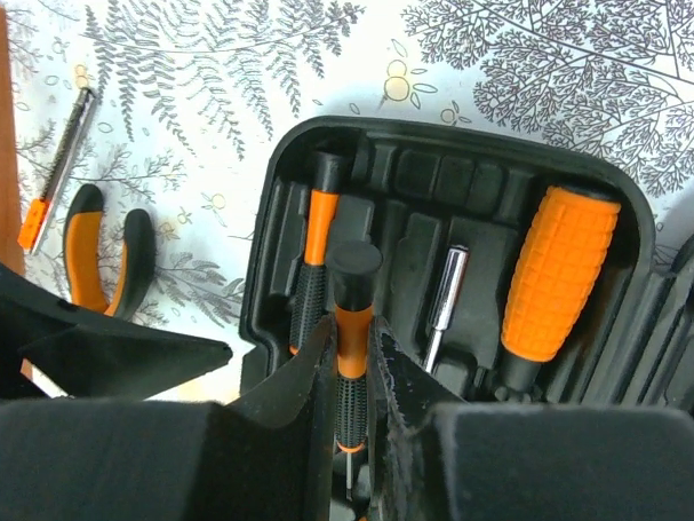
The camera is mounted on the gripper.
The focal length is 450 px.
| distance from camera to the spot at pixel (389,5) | 7.1 in |
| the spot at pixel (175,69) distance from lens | 8.9 in |
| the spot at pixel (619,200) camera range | 5.6 in |
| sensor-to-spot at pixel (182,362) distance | 9.0 in |
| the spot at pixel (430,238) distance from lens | 6.8 in |
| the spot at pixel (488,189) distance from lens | 6.9 in |
